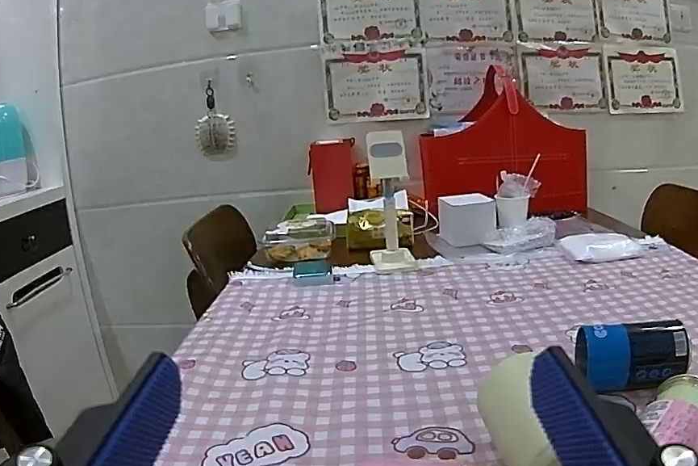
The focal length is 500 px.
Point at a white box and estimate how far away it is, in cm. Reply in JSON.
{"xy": [468, 219], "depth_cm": 97.5}
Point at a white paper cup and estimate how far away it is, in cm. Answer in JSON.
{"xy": [512, 208], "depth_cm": 98.4}
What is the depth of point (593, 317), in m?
0.595
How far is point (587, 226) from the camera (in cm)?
101.6
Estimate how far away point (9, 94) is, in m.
1.308
